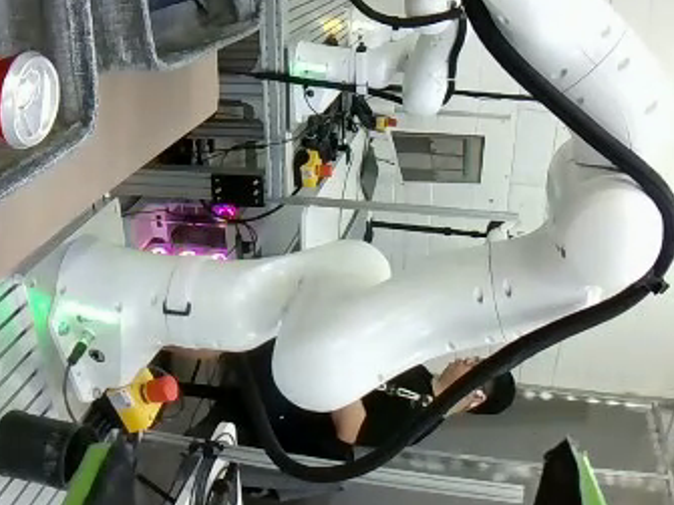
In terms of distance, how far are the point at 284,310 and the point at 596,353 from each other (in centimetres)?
333.0

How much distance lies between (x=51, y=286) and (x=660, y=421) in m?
3.784

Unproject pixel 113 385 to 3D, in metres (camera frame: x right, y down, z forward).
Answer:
(-0.289, 0.171, 0.905)

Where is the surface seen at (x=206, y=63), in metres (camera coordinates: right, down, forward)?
(-0.163, -0.240, 0.894)

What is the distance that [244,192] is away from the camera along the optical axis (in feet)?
6.558

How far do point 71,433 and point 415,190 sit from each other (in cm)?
265.4

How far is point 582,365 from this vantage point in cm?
383.4

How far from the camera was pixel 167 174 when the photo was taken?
201.3 centimetres

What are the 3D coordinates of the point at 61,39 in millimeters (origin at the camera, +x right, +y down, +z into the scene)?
(-193, -152, 476)

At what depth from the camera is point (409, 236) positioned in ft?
11.938

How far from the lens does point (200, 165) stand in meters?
2.035

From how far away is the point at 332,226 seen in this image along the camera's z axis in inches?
85.96

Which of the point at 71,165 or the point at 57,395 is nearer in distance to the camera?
the point at 71,165

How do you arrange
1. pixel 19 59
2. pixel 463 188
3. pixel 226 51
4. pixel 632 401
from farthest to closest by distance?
pixel 632 401 > pixel 463 188 > pixel 226 51 > pixel 19 59

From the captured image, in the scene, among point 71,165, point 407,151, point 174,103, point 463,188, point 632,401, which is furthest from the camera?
point 632,401

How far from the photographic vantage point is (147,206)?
260.0cm

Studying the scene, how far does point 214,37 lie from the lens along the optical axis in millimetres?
748

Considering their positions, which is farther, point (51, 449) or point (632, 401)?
point (632, 401)

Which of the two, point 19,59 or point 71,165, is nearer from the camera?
point 19,59

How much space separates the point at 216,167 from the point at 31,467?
1345 millimetres

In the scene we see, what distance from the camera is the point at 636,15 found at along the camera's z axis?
120.45 inches

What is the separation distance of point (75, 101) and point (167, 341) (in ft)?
1.384

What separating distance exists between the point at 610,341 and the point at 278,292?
3304 mm
